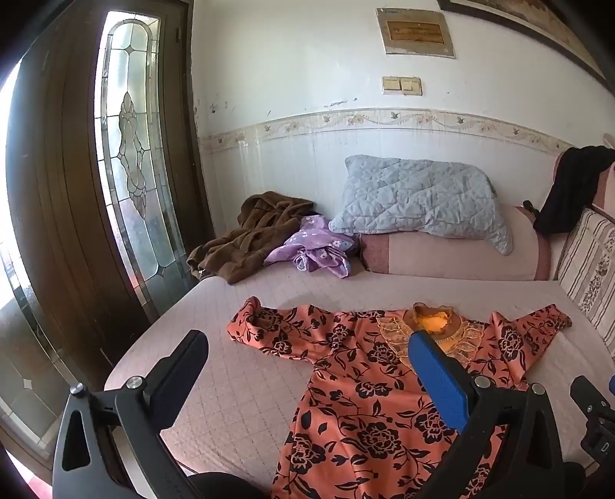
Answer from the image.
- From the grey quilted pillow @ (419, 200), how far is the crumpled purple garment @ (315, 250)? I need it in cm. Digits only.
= 35.9
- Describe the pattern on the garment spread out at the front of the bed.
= It has black flowers and leafy stems on an orange background.
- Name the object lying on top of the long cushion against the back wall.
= It is a puffy grey-blue quilted pillow.
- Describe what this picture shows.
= A robot's gripper reaches toward an orange floral dress laid out on a pale quilted bed, with pillows and crumpled fabrics at the back and a dark-framed leaded glass door on the left.
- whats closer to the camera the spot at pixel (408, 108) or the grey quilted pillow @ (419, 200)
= grey quilted pillow @ (419, 200)
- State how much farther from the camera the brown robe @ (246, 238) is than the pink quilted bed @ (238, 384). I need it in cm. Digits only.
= 42.4
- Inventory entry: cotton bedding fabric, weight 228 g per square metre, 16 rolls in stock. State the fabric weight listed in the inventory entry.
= 228 g per square metre
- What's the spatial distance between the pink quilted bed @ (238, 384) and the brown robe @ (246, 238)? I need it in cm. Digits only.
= 53.2
